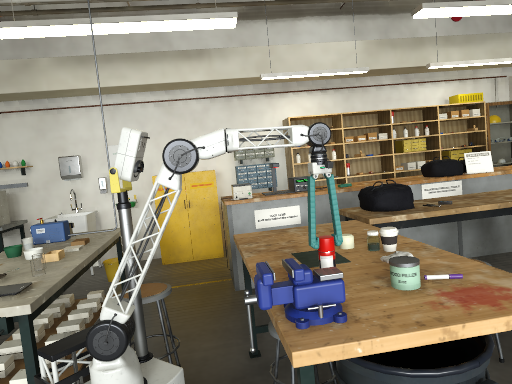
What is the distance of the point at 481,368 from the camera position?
127.7 centimetres

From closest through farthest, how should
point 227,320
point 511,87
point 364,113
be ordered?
point 227,320 < point 364,113 < point 511,87

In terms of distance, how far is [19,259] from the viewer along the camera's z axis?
2749 mm

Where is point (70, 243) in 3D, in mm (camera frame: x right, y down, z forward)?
(-1548, 430, 3220)

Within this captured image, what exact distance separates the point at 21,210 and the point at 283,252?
201.77 inches

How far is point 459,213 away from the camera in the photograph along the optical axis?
3.014 m

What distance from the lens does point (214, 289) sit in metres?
4.295

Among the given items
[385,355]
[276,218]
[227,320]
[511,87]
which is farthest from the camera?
[511,87]

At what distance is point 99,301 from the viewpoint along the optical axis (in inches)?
136.02

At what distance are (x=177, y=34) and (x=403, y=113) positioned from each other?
152.70 inches

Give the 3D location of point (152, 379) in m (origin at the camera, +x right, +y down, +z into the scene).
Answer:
(-0.403, 0.731, 1.504)

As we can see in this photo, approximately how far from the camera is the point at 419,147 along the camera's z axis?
20.203ft

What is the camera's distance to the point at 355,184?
4.650m

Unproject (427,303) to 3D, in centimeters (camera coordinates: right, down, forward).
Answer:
(56.1, 36.5, 126.3)

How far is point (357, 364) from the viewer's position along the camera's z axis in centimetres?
132.4

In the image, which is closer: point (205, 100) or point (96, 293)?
point (96, 293)

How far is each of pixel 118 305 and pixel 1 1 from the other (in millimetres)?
4704

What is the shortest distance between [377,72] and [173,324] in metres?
4.853

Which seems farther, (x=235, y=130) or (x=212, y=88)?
(x=212, y=88)

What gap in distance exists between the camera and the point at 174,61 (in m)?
5.406

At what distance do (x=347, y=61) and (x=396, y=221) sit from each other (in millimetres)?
3577

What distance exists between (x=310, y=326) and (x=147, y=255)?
17.230 ft

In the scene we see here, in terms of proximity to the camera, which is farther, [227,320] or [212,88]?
[212,88]
